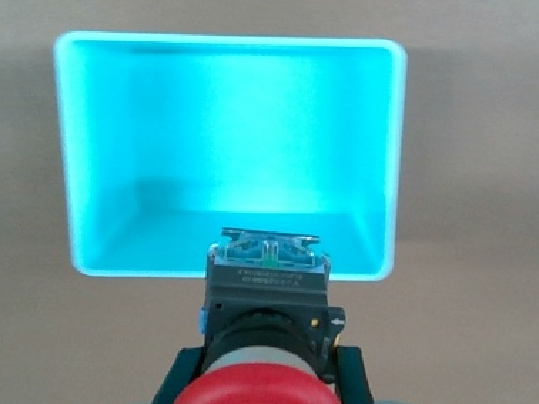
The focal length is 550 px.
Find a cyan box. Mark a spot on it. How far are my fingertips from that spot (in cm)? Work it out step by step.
Where the fingertips would meet: pixel (270, 379), depth ≈ 16.4 cm
Cyan box: pixel (194, 134), depth ≈ 30.7 cm
Ahead = object depth - fingertip depth = 30.7 - 16.4 = 14.3 cm
Right of the fingertips ≈ -5.1 cm
Down from the fingertips ≈ -8.2 cm
Straight-line distance = √(ahead² + right² + down²) = √(14.3² + (-5.1)² + (-8.2)²) = 17.3 cm
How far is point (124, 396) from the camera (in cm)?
34.8
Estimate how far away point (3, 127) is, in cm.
30.5
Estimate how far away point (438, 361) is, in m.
0.35
